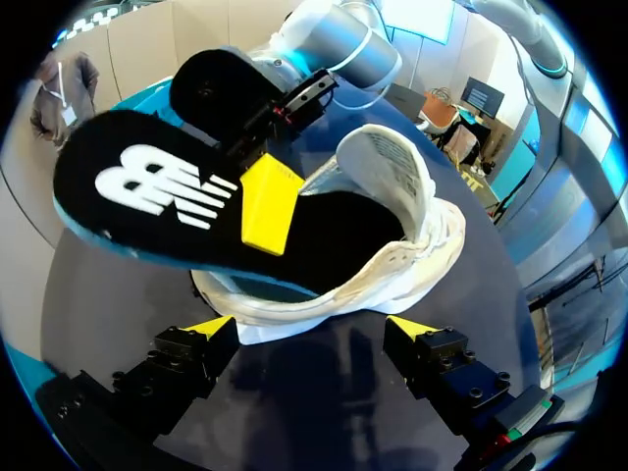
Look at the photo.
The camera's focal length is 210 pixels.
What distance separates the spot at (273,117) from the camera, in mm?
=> 113
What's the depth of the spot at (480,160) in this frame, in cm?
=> 180.6
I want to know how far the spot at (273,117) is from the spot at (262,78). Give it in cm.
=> 3.6
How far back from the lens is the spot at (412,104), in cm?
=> 107.2
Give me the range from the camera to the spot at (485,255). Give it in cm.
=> 24.1
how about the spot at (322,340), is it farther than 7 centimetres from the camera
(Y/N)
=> Y
